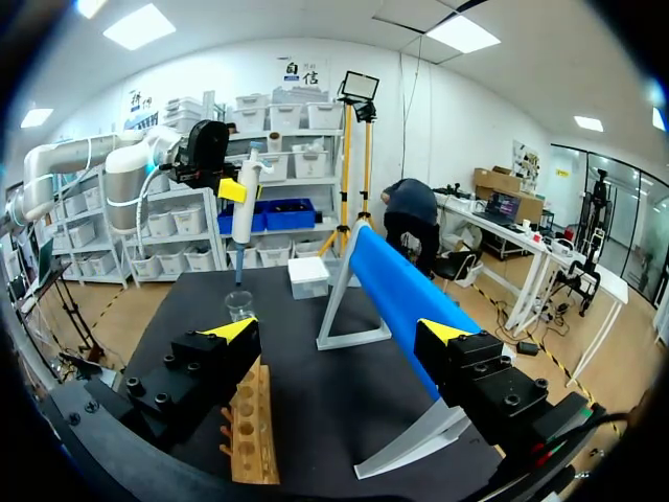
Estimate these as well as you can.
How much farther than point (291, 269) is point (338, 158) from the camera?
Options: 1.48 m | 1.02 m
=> 1.48 m
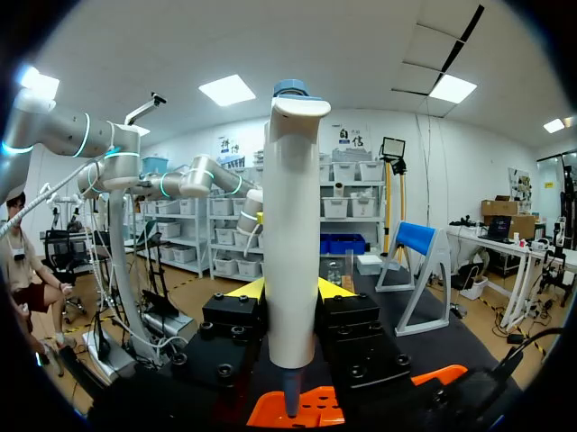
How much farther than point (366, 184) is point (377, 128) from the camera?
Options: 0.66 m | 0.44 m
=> 0.44 m
